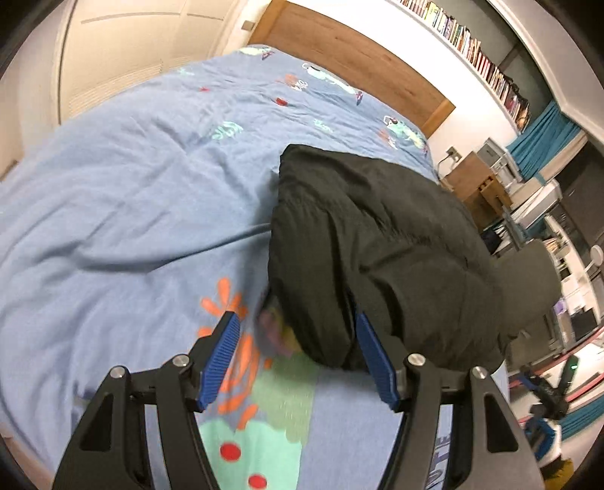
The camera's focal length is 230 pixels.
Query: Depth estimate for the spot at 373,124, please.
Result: The depth is 40.2 in.
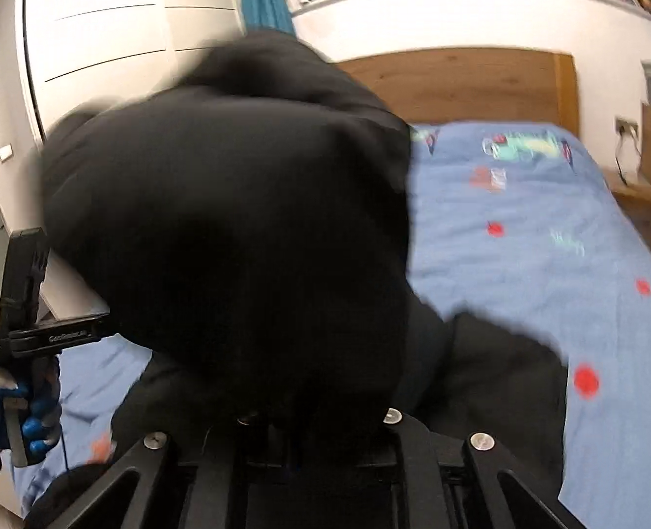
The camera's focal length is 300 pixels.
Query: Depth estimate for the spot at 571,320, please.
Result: The depth is 13.0 in.
